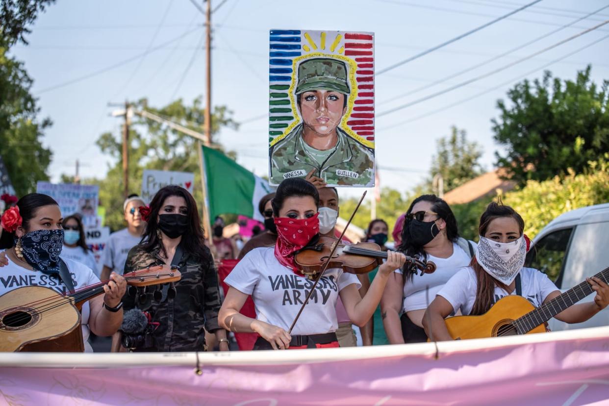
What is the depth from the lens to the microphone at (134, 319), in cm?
435.9
